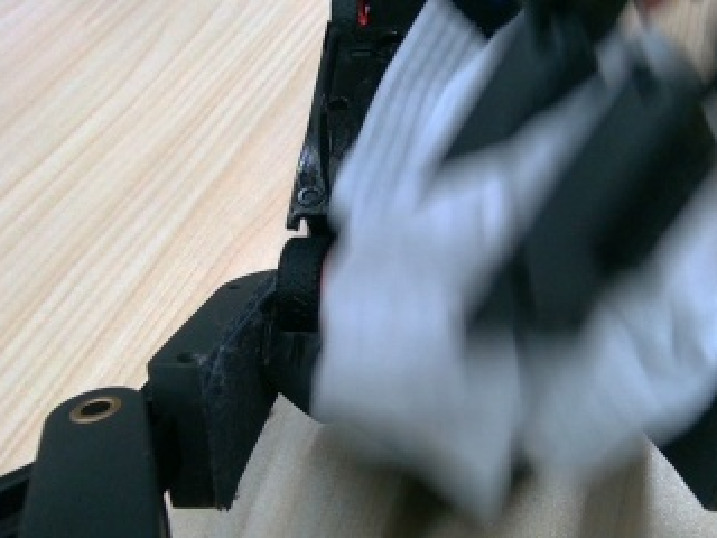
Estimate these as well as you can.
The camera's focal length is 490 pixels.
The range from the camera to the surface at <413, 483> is 105 mm.
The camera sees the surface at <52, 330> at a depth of 151 mm.
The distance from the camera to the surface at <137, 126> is 197 mm.
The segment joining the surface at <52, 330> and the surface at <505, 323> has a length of 142 mm.
